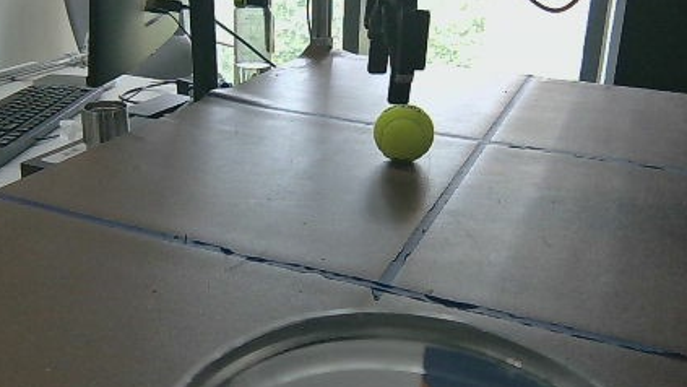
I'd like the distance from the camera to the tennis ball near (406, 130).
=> approximately 81.7 cm
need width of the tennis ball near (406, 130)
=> approximately 6.6 cm
